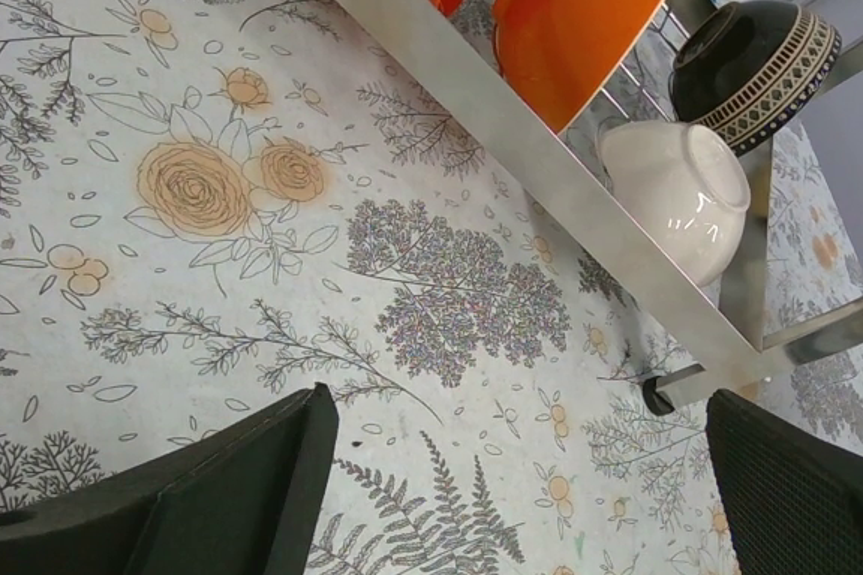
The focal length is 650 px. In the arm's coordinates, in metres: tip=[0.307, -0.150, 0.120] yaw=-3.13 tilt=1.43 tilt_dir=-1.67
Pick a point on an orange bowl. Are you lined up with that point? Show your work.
Orange bowl: pixel (580, 0)
Spot straight below the gripper: (305, 488)
Error right in the image ≈ 0.032 m
Error up in the image ≈ 0.180 m
Image right, in the arm's axes = (cos(yaw), sin(yaw)) = (cos(-3.13), sin(-3.13)) = (-1.000, -0.012)
Image up, in the arm's axes = (-sin(yaw), cos(yaw)) = (0.012, -1.000)
Move = error right × image right + error up × image up = 0.032 × (-1.000, -0.012) + 0.180 × (0.012, -1.000) = (-0.030, -0.180) m
New position = tip + move = (0.307, -0.150) + (-0.030, -0.180) = (0.277, -0.330) m
Length of the move = √((-0.030)² + (-0.180)²) = 0.182 m
Lined up (within 0.02 m)? 0.182 ≥ 0.02, so no
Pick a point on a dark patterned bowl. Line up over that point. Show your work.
Dark patterned bowl: pixel (752, 65)
Spot straight below the gripper: (305, 488)
Error right in the image ≈ 0.176 m
Error up in the image ≈ 0.256 m
Image right, in the arm's axes = (cos(yaw), sin(yaw)) = (cos(-3.13), sin(-3.13)) = (-1.000, -0.012)
Image up, in the arm's axes = (-sin(yaw), cos(yaw)) = (0.012, -1.000)
Move = error right × image right + error up × image up = 0.176 × (-1.000, -0.012) + 0.256 × (0.012, -1.000) = (-0.173, -0.258) m
New position = tip + move = (0.307, -0.150) + (-0.173, -0.258) = (0.134, -0.408) m
Length of the move = √((-0.173)² + (-0.258)²) = 0.311 m
Lined up before moving (within 0.02 m)? 0.311 ≥ 0.02, so no
